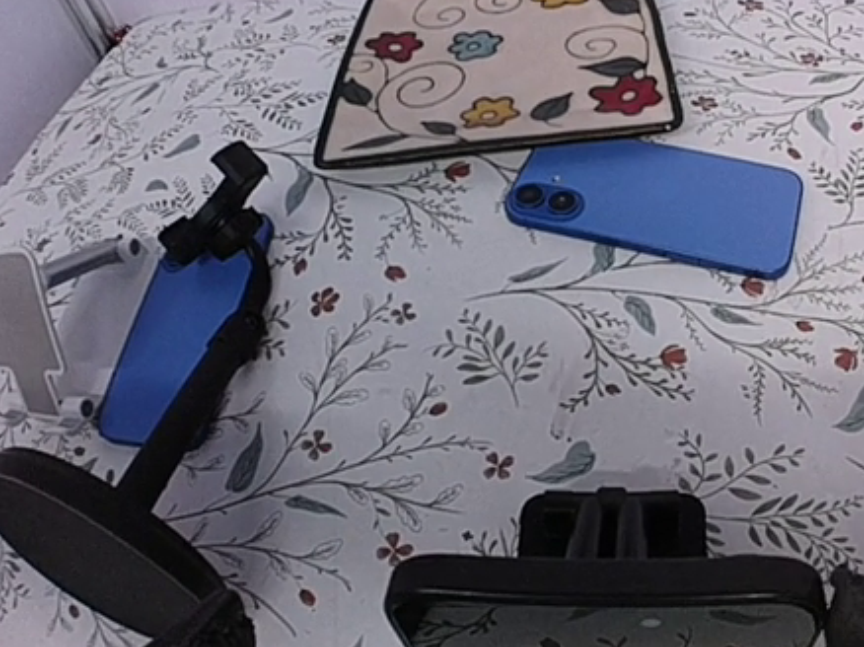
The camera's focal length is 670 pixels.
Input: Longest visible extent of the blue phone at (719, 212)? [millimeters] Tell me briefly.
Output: My estimate is 144 mm.
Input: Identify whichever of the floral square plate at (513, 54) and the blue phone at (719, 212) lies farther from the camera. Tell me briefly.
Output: The floral square plate.
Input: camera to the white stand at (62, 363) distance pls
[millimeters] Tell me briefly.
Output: I'd say 276 mm.
